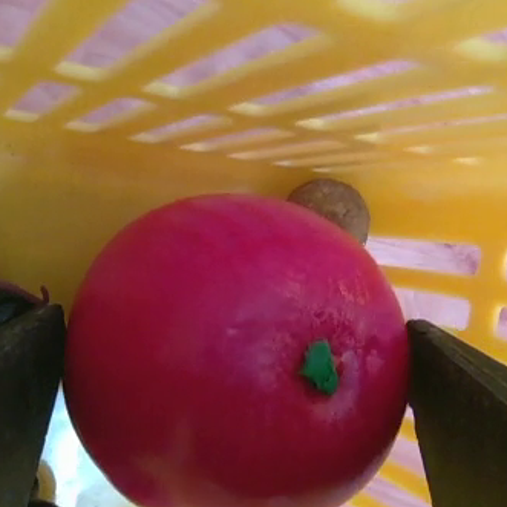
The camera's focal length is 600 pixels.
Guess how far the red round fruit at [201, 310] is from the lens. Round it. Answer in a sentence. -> That's 0.11 m.
